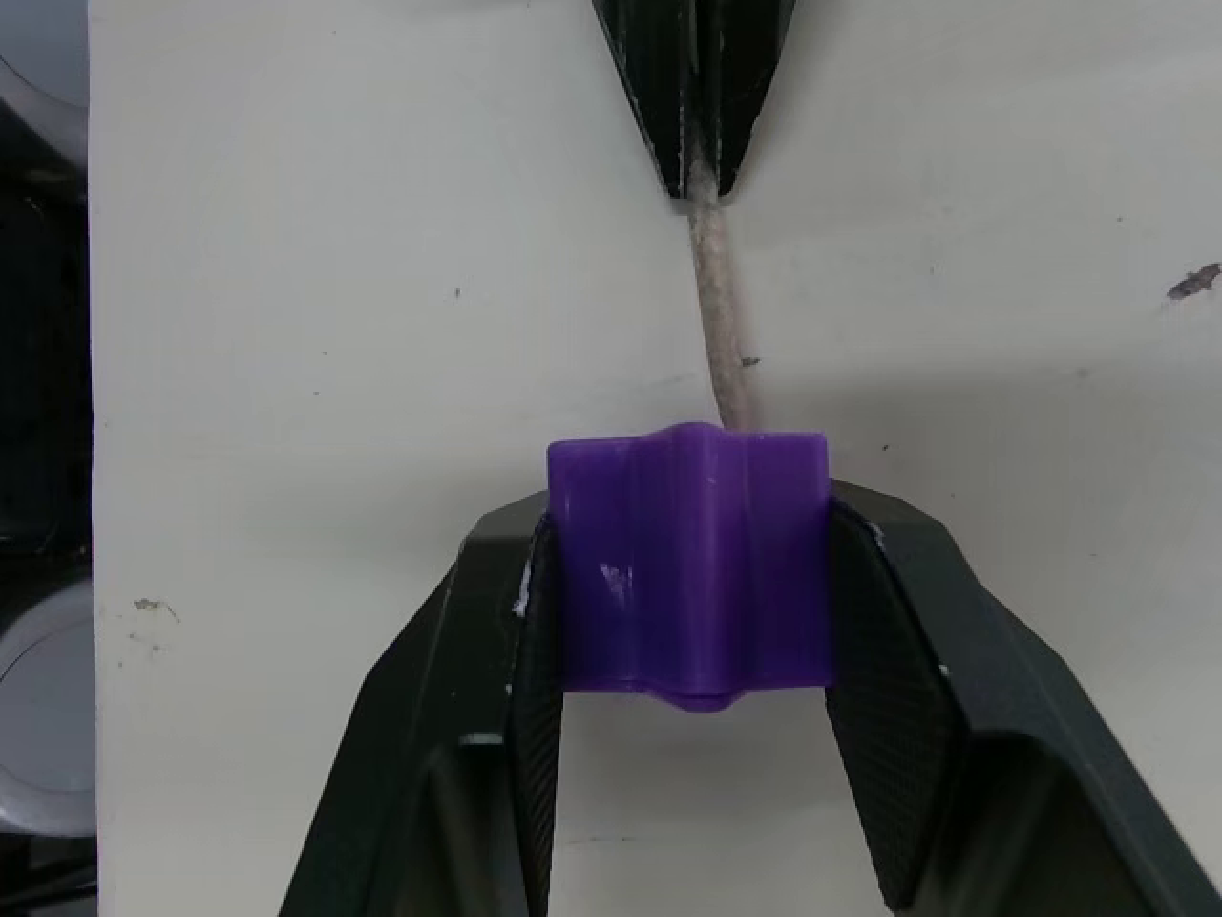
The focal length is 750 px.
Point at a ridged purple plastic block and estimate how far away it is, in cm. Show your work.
Location: (694, 524)
Endpoints: (688, 425), (691, 709)
Size in the image = sqrt((691 - 688)^2 + (709 - 425)^2) = 284 px
Real size: about 2.9 cm
Depth = focal length * real size / size in the image = 750 * 2.9 / 284 = 7.7 cm
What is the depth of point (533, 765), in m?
0.066
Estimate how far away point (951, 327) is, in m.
0.104
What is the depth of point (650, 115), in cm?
10.4
